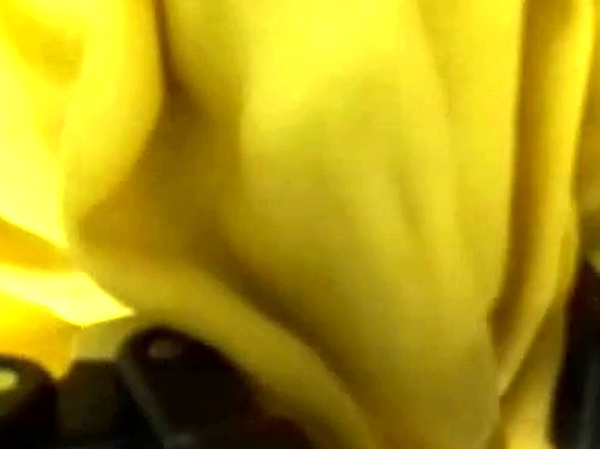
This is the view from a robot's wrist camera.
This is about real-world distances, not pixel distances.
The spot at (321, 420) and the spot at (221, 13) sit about 0.047 m from each other.
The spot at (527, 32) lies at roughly 0.139 m from the camera.
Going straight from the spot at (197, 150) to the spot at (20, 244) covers 0.034 m.
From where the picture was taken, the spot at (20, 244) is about 0.150 m away.
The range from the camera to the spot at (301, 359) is 0.128 m.
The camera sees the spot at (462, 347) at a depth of 0.130 m.
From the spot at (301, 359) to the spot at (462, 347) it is 0.018 m.
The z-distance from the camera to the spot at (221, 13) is 0.125 m.
